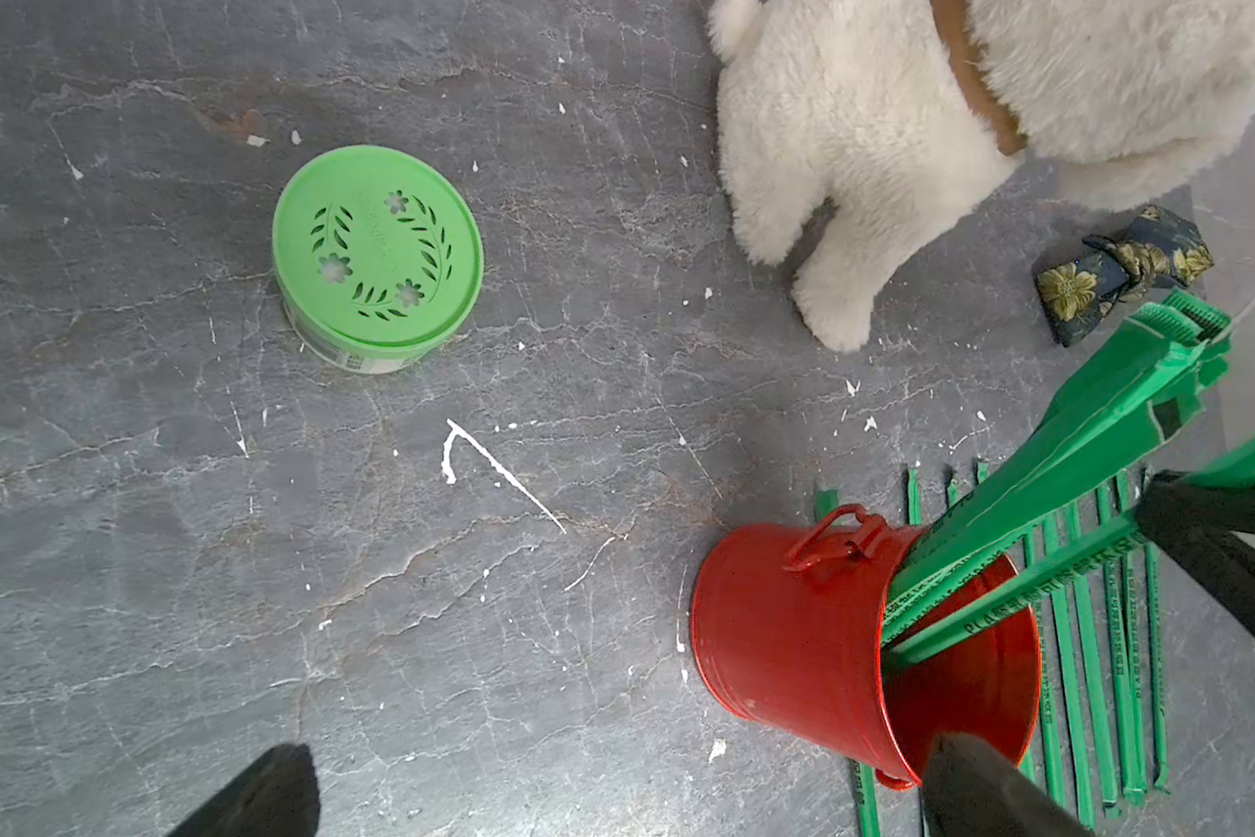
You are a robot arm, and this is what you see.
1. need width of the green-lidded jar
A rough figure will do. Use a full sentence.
The real-world width of the green-lidded jar is close to 7 cm.
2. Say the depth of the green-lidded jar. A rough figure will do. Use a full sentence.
The camera is separated from the green-lidded jar by 22 cm.
